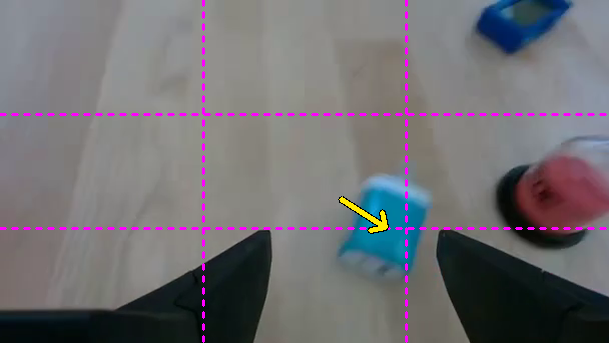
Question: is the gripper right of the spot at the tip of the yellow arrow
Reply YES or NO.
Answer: NO

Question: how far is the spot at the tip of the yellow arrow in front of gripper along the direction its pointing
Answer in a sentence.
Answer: Along the gripper's pointing direction, the spot at the tip of the yellow arrow lies ahead of the fingertips by 0.014 metres.

